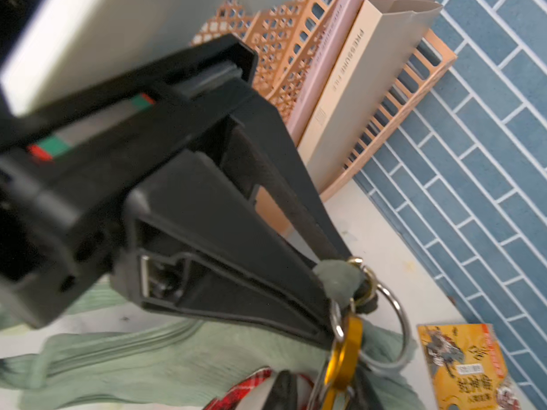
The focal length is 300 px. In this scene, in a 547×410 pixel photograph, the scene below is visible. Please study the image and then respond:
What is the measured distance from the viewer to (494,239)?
486 mm

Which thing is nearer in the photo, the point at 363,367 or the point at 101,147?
the point at 101,147

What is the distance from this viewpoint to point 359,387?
82 mm

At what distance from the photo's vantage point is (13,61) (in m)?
0.07

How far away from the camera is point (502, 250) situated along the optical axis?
48.0 cm

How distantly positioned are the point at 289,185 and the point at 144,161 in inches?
1.64

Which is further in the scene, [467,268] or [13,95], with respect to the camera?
[467,268]

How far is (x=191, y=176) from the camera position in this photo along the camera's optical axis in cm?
8.0

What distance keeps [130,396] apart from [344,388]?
282mm

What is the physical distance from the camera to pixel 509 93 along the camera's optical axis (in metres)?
0.41

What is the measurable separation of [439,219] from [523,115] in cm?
21.5

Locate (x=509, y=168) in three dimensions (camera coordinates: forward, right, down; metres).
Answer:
(0.436, 0.380, -0.055)

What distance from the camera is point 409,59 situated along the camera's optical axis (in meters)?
0.44

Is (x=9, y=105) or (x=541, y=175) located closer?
(x=9, y=105)

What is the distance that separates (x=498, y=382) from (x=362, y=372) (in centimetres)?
58.7

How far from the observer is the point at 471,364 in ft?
1.56

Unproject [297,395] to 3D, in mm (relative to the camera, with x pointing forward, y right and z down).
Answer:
(84, 7, 51)
